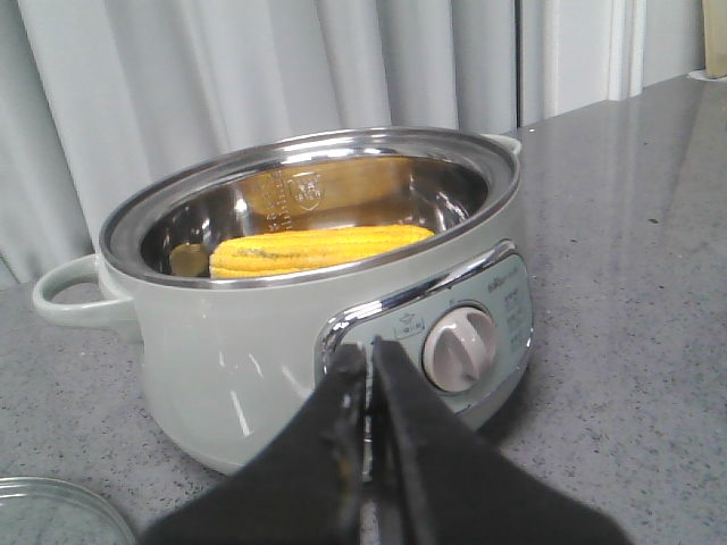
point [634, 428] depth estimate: 31.6 centimetres
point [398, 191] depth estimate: 41.7 centimetres
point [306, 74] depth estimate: 65.7 centimetres
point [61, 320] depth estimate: 26.2 centimetres
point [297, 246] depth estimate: 38.0 centimetres
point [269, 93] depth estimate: 64.6 centimetres
